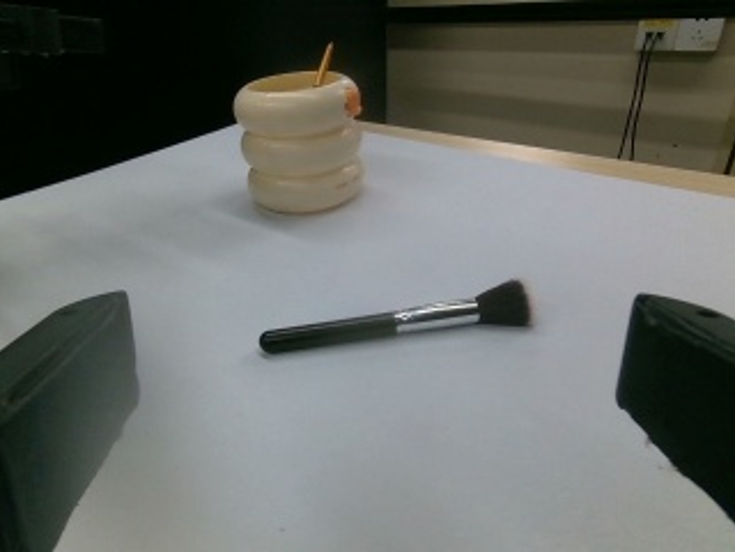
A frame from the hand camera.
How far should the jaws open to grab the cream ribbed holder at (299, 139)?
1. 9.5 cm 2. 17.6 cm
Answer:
1
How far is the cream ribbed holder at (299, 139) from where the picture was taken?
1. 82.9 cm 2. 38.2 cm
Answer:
2
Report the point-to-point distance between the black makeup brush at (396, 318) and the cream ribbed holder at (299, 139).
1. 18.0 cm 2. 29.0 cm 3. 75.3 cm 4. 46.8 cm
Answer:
1
